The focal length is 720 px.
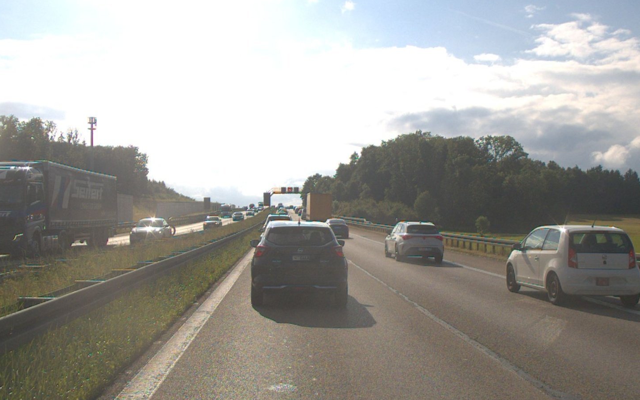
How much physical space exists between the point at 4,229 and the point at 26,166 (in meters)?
3.10

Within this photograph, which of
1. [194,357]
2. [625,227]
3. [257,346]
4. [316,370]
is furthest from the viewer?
[625,227]

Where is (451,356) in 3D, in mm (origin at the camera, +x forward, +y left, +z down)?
(8272, -1510, 1718)

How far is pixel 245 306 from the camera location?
12659 millimetres

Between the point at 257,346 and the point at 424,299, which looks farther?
the point at 424,299

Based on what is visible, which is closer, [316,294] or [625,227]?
[316,294]

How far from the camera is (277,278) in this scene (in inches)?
478

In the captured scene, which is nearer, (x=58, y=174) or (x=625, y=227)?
(x=625, y=227)

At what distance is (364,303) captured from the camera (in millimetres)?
13289

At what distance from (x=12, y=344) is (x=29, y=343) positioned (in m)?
0.49

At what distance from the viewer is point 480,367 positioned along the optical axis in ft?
24.9

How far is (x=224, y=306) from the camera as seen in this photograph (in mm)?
12576

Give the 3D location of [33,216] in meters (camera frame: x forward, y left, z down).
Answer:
(29.81, 12.02, 0.67)

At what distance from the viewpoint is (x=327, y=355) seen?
26.6 feet

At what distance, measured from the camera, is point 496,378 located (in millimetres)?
7004

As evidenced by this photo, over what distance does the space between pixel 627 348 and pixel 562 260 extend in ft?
15.4

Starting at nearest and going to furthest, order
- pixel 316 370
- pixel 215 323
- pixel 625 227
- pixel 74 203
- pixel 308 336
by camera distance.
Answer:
pixel 316 370 < pixel 308 336 < pixel 215 323 < pixel 625 227 < pixel 74 203

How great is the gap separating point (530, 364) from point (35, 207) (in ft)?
86.1

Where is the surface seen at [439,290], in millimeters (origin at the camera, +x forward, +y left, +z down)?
(16073, -2674, 1923)

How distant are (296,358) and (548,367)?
2.70m

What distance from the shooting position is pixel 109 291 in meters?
9.18

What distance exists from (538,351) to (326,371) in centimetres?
286

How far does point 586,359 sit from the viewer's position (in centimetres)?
809
